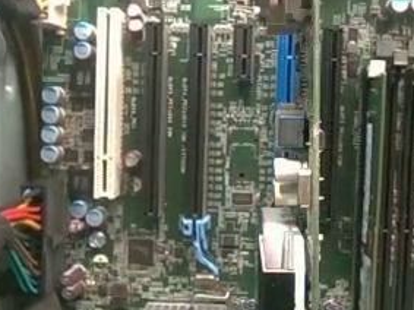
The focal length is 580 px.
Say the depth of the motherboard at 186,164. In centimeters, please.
Close to 27.3 centimeters.
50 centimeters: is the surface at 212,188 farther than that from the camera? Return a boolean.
False
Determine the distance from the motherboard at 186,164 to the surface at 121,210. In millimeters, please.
They're about 38 millimeters apart.
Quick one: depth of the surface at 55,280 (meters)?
Somewhere near 0.267 meters.
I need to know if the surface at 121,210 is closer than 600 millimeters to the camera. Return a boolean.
True
